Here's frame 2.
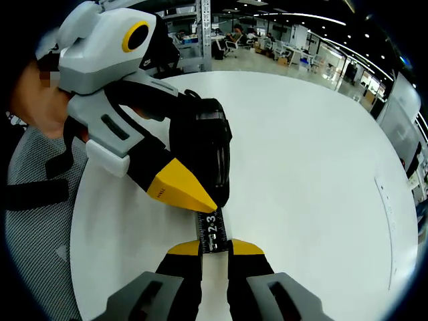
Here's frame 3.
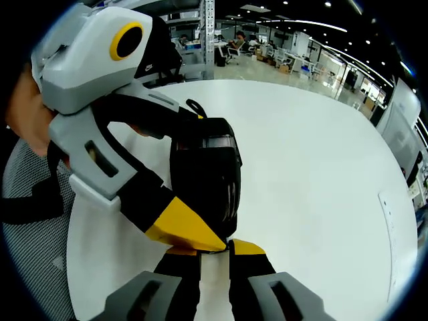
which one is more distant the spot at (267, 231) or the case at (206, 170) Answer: Of the spot at (267, 231) and the case at (206, 170), the more remote from the camera is the spot at (267, 231).
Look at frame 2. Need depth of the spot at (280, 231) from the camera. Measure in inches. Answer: Measured from the camera, the spot at (280, 231) is 5.0 in away.
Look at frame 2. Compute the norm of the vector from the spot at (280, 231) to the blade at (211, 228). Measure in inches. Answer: A straight line from the spot at (280, 231) to the blade at (211, 228) would be 2.9 in long.
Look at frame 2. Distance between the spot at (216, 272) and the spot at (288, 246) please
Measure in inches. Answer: Straight-line distance, the spot at (216, 272) to the spot at (288, 246): 3.0 in.
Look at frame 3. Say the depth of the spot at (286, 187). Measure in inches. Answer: The camera sees the spot at (286, 187) at a depth of 6.2 in.
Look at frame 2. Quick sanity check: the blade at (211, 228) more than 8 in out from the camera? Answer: No.
